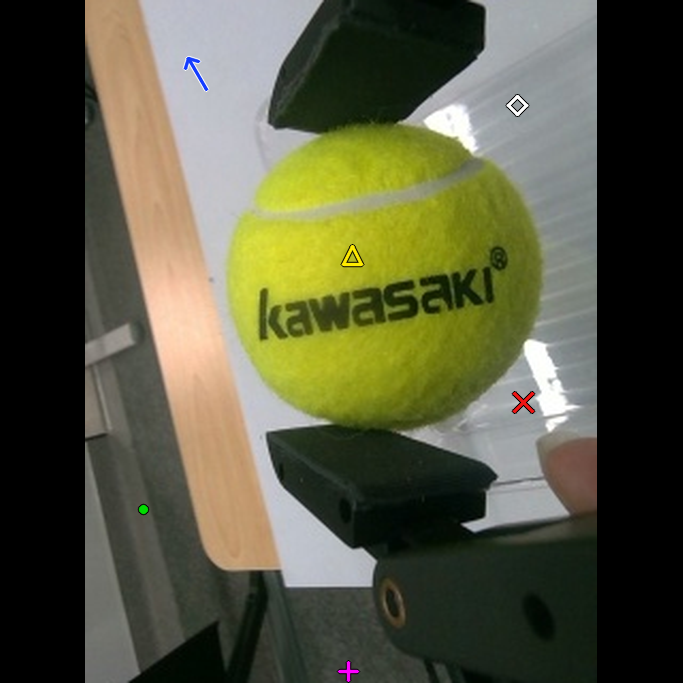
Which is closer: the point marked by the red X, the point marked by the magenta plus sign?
The point marked by the red X

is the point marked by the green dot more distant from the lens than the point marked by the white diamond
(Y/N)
Y

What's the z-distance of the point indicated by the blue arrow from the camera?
0.30 m

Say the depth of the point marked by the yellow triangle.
0.07 m

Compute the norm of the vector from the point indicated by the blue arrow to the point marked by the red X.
0.31 m

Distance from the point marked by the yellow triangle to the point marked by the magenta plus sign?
1.33 m

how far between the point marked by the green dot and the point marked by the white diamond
1.68 m

